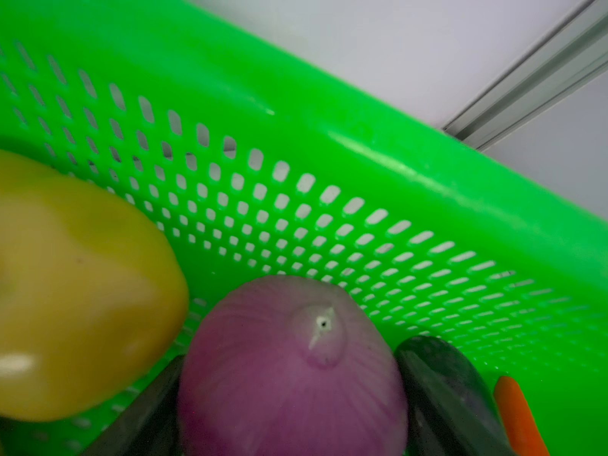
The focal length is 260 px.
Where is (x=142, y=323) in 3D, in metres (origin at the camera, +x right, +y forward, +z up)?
(-0.051, 0.079, -0.028)

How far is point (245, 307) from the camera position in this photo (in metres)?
0.076

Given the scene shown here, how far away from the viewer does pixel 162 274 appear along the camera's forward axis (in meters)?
0.084

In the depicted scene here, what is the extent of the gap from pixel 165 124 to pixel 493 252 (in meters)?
0.101

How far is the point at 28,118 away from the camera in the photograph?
0.072 meters

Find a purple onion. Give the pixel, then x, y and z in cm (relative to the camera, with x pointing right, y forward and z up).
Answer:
[287, 398], at (-0.4, 6.2, -3.8)

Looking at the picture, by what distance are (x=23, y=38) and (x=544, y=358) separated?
0.692ft

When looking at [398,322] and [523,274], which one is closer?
[523,274]

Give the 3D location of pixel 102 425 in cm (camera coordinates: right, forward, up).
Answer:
(-8.1, 10.0, -7.4)

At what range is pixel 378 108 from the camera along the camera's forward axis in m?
0.064

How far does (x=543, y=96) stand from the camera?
195 millimetres

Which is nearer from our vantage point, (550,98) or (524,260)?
(524,260)

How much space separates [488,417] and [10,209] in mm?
171

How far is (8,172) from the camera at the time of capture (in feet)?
0.223

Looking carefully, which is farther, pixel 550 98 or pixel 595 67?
pixel 550 98

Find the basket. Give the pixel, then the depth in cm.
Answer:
(365, 150), 6.5 cm

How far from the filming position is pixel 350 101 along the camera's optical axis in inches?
2.44

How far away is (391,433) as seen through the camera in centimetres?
7.1

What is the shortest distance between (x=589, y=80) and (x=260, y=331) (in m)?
0.261
